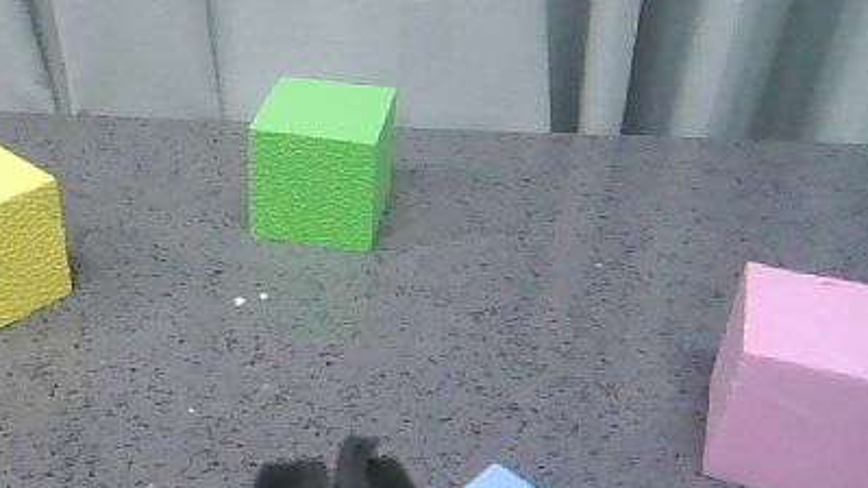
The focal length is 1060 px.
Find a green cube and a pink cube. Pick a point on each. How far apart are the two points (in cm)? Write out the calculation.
Green cube: pixel (323, 133), depth ≈ 49.1 cm
Pink cube: pixel (827, 380), depth ≈ 36.1 cm
Gap in the image plane ≈ 19.8 cm
Depth gap = 49.1 - 36.1 = 13.0 cm
Total distance = sqrt(gap in the image plane^2 + depth gap^2) = sqrt(19.8^2 + 13.0^2) = 23.7 cm
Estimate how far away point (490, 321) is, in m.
0.477
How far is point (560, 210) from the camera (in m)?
0.558
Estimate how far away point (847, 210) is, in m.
0.564
